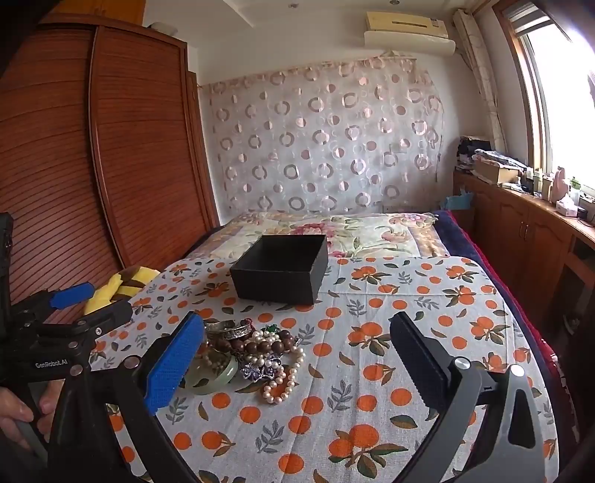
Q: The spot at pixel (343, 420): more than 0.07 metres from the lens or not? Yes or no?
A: yes
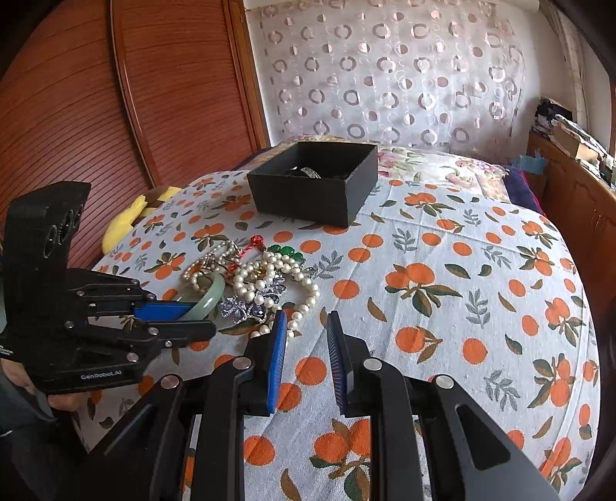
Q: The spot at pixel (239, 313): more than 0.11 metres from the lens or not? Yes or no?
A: yes
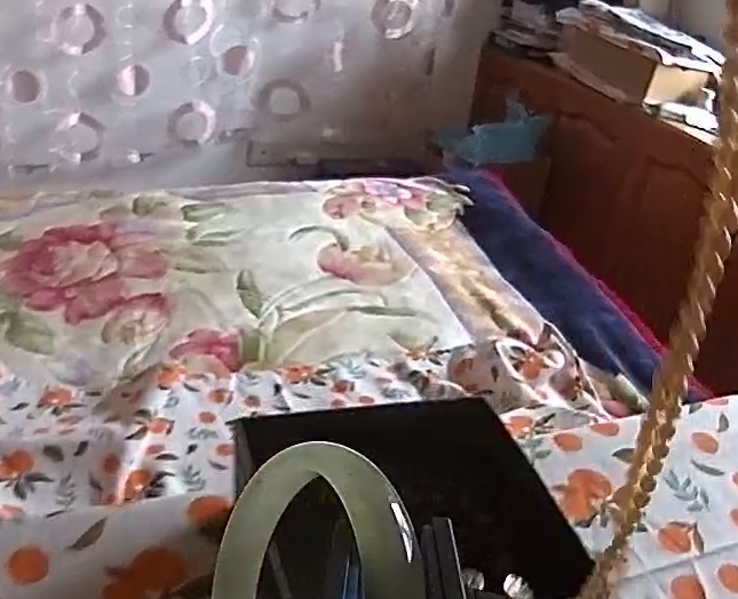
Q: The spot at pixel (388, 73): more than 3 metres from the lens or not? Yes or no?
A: no
